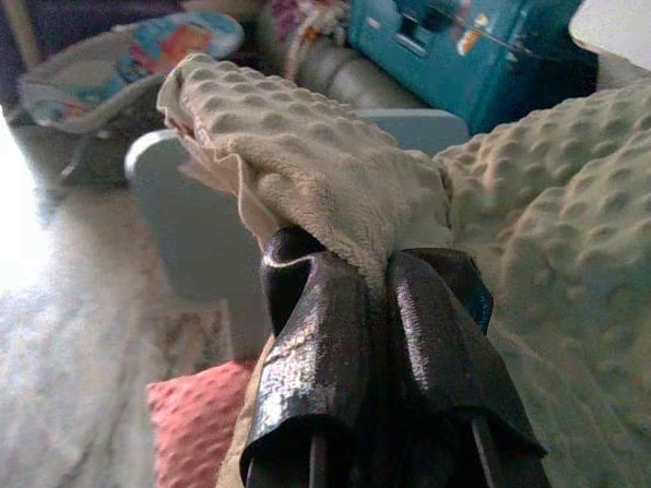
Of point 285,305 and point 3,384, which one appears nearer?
point 285,305

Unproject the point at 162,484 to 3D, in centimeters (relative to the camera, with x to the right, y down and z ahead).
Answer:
(-14.0, 20.7, 38.7)

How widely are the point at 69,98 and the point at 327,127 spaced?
1310mm

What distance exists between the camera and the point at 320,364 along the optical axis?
0.199 feet

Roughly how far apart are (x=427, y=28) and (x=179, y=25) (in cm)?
90.0

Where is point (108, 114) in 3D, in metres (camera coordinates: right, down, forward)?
(-0.541, -0.325, 1.124)

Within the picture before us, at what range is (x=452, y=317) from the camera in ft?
0.224

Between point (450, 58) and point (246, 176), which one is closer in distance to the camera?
point (246, 176)

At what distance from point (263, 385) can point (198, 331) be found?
3.022 feet

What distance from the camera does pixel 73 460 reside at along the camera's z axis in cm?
73.8

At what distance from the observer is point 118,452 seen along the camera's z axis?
2.469 ft

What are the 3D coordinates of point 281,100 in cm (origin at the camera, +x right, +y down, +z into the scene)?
(-1.6, -5.2, 16.3)

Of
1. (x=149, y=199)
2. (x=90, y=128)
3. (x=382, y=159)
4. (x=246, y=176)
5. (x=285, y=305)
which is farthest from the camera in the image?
(x=90, y=128)

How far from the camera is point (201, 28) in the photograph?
4.533ft

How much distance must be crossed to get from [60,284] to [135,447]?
420 millimetres

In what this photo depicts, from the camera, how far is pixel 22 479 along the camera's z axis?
0.711m

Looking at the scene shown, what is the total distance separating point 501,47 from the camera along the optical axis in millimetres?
712

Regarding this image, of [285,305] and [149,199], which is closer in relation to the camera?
[285,305]

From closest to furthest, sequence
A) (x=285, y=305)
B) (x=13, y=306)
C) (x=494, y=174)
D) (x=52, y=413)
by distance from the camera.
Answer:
(x=285, y=305), (x=494, y=174), (x=52, y=413), (x=13, y=306)

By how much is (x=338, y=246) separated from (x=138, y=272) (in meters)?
1.034

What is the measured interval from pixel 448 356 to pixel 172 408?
429 millimetres

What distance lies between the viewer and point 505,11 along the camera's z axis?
0.701 metres

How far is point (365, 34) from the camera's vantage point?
1.039m
